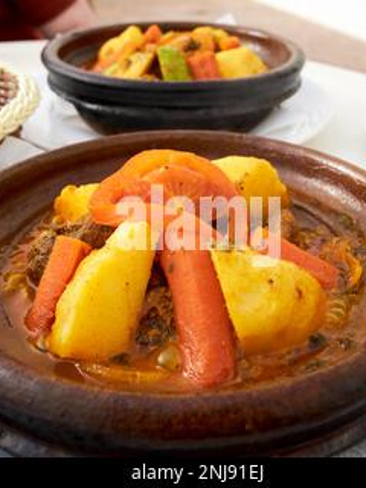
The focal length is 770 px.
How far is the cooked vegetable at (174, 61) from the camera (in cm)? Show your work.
Edge pixels: (172, 45), (172, 81)
Physical size ≈ 2.9 cm
Size in the image = 81 - 45 = 36 px
Distance from the camera = focal length · physical size / size in the image = 770 · 2.9 / 36 = 62.0 cm
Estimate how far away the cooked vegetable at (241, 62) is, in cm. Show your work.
Edge pixels: (218, 68), (261, 57)
Physical size ≈ 3.8 cm
Size in the image = √((261 - 218)² + (68 - 57)²) = 44 px
Distance from the camera = focal length · physical size / size in the image = 770 · 3.8 / 44 = 66.5 cm
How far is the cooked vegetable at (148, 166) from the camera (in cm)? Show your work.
Edge pixels: (89, 211), (229, 178)
Physical size ≈ 7.2 cm
Size in the image = √((229 - 89)² + (211 - 178)²) = 144 px
Distance from the camera = focal length · physical size / size in the image = 770 · 7.2 / 144 = 38.5 cm
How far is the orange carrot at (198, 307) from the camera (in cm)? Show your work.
Edge pixels: (188, 249), (214, 386)
Physical size ≈ 5.9 cm
Size in the image = √((214 - 188)² + (386 - 249)²) = 139 px
Distance from the camera = focal length · physical size / size in the image = 770 · 5.9 / 139 = 32.7 cm
